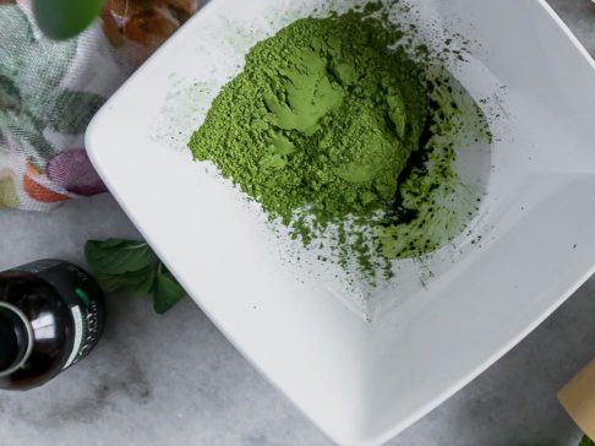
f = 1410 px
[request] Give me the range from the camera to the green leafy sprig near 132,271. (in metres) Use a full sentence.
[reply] From the viewpoint of this photo, the green leafy sprig near 132,271 is 0.54m away.
